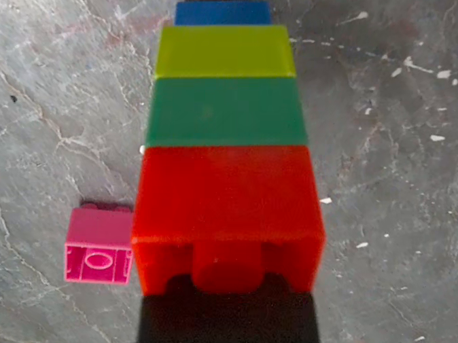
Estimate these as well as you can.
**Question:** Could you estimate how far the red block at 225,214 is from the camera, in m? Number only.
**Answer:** 0.078

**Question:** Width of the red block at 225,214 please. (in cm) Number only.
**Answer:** 3.2

